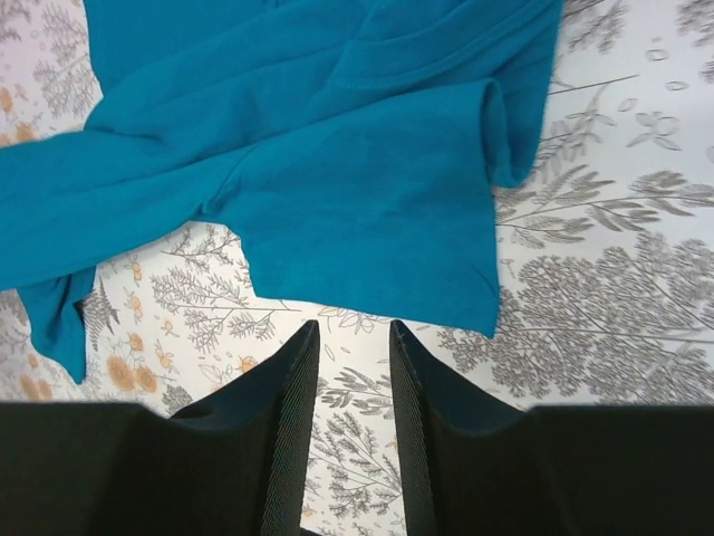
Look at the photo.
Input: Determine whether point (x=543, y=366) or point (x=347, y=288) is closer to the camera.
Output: point (x=543, y=366)
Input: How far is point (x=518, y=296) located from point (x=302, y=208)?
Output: 135mm
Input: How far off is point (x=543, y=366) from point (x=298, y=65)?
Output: 212mm
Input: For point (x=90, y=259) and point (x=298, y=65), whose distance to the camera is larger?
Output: point (x=90, y=259)
